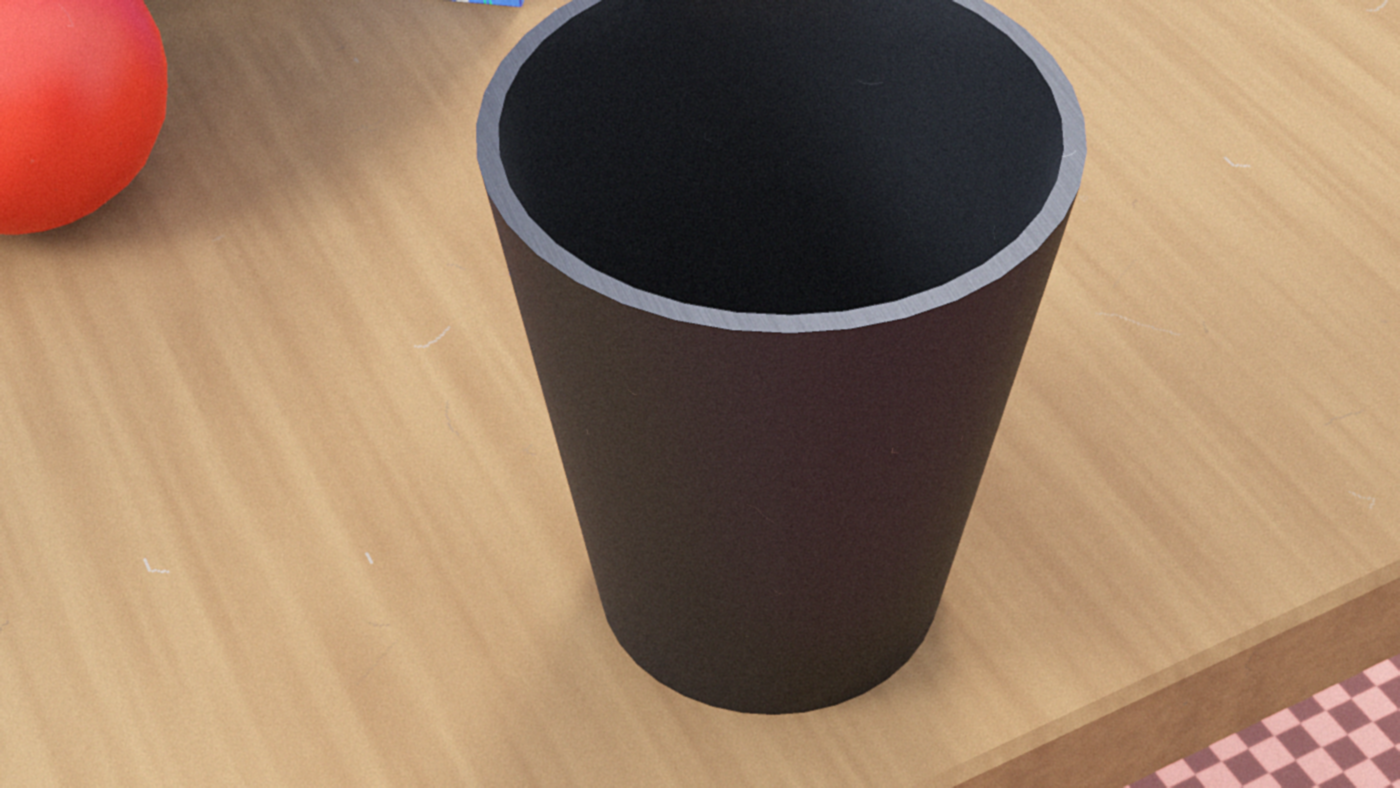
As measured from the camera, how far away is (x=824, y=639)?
303mm

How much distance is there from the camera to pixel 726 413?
0.846 ft

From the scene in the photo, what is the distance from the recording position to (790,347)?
0.246m

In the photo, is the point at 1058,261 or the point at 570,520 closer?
the point at 570,520

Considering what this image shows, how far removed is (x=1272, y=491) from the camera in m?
0.352

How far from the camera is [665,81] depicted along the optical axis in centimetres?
30.6

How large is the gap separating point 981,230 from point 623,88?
5.7cm

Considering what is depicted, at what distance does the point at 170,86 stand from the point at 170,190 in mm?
35

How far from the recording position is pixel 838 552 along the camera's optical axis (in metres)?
0.284

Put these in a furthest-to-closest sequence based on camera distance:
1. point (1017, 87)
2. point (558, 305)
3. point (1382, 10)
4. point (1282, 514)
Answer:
point (1382, 10) → point (1282, 514) → point (1017, 87) → point (558, 305)

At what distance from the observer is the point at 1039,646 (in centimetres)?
32.9

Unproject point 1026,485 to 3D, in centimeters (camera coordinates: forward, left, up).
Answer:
(35.3, -5.7, -1.6)

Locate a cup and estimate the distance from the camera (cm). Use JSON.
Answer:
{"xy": [777, 196], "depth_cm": 32.3}

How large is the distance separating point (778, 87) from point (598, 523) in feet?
0.236

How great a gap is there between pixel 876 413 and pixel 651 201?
2.84 inches

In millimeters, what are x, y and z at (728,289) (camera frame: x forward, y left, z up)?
(333, -5, 17)

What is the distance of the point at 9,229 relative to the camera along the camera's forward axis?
15.17 inches

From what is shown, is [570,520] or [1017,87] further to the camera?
[570,520]
